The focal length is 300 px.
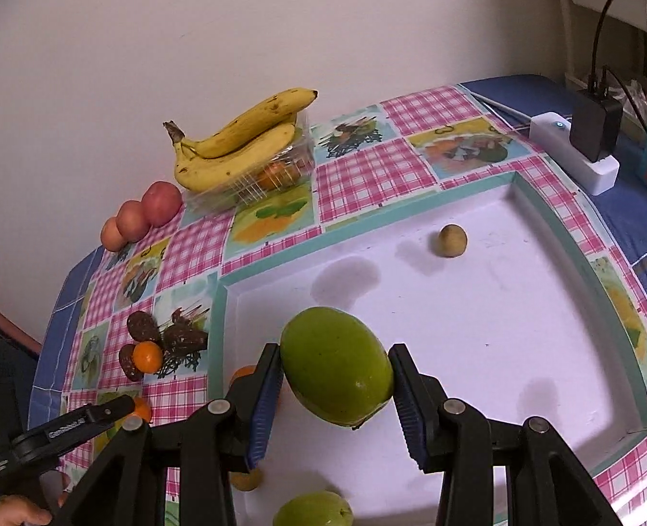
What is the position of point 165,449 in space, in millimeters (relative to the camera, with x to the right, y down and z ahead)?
(-43, 50, 59)

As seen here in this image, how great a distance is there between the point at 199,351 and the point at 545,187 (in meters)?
0.376

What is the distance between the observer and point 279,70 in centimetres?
38.3

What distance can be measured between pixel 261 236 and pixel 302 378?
0.801 feet

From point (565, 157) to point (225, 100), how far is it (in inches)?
18.89

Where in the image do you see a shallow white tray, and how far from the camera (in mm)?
(551, 330), 154 mm

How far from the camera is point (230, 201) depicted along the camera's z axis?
1.215 feet

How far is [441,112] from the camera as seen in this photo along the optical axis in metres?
0.351

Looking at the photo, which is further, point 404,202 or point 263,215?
point 263,215

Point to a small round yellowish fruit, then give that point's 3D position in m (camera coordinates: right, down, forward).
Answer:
[453,241], at (0.096, -0.017, 0.203)

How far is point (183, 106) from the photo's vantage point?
40.7 centimetres

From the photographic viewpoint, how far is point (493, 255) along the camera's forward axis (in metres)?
0.203

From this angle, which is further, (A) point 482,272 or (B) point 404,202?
(B) point 404,202

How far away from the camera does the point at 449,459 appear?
5.7 cm

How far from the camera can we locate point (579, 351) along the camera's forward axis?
0.447 ft

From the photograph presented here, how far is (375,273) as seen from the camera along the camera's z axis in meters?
0.238

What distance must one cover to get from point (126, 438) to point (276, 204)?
318 millimetres

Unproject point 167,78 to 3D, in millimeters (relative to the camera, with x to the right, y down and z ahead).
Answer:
(-258, -306, 365)

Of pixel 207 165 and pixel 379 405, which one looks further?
pixel 207 165
